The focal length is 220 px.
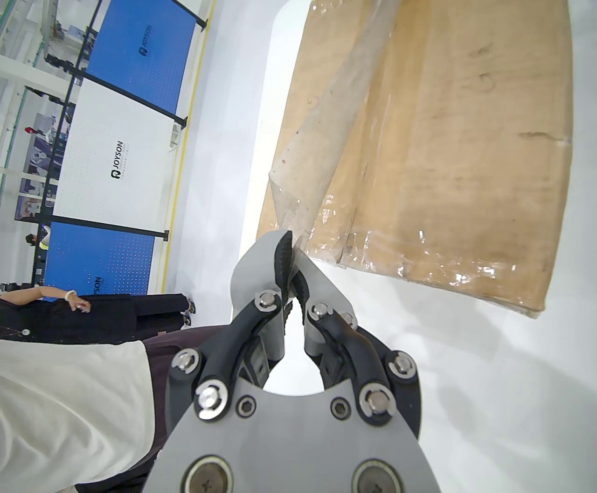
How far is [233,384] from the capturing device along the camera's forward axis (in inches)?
2.50

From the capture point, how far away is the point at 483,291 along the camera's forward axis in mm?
123

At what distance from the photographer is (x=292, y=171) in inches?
5.11

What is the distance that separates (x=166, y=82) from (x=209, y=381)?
3.532 m

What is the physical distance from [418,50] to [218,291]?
180.7 centimetres

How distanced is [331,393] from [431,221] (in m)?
0.131

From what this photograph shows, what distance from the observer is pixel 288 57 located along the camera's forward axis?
0.519 metres

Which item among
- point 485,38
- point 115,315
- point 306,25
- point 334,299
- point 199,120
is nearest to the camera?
point 334,299

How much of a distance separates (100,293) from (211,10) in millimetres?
3862

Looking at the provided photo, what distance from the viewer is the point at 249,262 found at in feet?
0.377

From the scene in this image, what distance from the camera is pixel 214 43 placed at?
2565mm

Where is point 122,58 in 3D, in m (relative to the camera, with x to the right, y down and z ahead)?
(-1.790, -2.070, 2.186)

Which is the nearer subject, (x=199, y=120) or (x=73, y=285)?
(x=73, y=285)

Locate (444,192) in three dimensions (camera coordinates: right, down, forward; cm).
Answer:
(10.1, -3.9, 14.2)

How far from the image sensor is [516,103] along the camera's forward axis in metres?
0.121

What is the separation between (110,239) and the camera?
7.461ft

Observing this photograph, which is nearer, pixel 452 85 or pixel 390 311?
pixel 452 85
